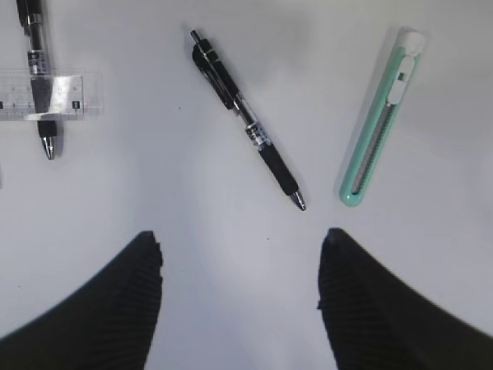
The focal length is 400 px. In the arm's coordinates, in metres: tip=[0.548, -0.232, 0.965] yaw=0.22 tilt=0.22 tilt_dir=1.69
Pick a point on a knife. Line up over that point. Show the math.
Knife: pixel (380, 132)
Spot straight below the gripper: (228, 142)
Error right in the picture ≈ 0.107 m
Error up in the picture ≈ 0.008 m
Picture right, in the arm's axes = (cos(yaw), sin(yaw)) = (cos(0.22), sin(0.22)) = (0.976, 0.218)
Picture up, in the arm's axes = (-sin(yaw), cos(yaw)) = (-0.218, 0.976)
Move = error right × picture right + error up × picture up = 0.107 × (0.976, 0.218) + 0.008 × (-0.218, 0.976) = (0.103, 0.031) m
Goal = tip + move = (0.548, -0.232) + (0.103, 0.031) = (0.651, -0.201) m
Length of the move = √(0.103² + 0.031²) = 0.108 m
Lined up already (within 0.02 m)? 0.108 ≥ 0.02, so no
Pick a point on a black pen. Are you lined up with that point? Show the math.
Black pen: pixel (244, 119)
Spot straight below the gripper: (228, 142)
Error right in the picture ≈ 0.011 m
Error up in the picture ≈ 0.018 m
Picture right, in the arm's axes = (cos(yaw), sin(yaw)) = (cos(0.22), sin(0.22)) = (0.976, 0.218)
Picture up, in the arm's axes = (-sin(yaw), cos(yaw)) = (-0.218, 0.976)
Move = error right × picture right + error up × picture up = 0.011 × (0.976, 0.218) + 0.018 × (-0.218, 0.976) = (0.007, 0.020) m
Goal = tip + move = (0.548, -0.232) + (0.007, 0.020) = (0.555, -0.212) m
Length of the move = √(0.007² + 0.020²) = 0.021 m
Lined up (within 0.02 m)? 0.021 ≥ 0.02, so no
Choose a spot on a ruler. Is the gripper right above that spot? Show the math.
Ruler: pixel (10, 97)
Spot straight below the gripper: (228, 142)
Error right in the picture ≈ -0.144 m
Error up in the picture ≈ 0.033 m
Picture right, in the arm's axes = (cos(yaw), sin(yaw)) = (cos(0.22), sin(0.22)) = (0.976, 0.218)
Picture up, in the arm's axes = (-sin(yaw), cos(yaw)) = (-0.218, 0.976)
Move = error right × picture right + error up × picture up = -0.144 × (0.976, 0.218) + 0.033 × (-0.218, 0.976) = (-0.148, 0.001) m
Goal = tip + move = (0.548, -0.232) + (-0.148, 0.001) = (0.400, -0.231) m
Length of the move = √((-0.148)² + 0.001²) = 0.148 m
Lined up (within 0.02 m)? 0.148 ≥ 0.02, so no
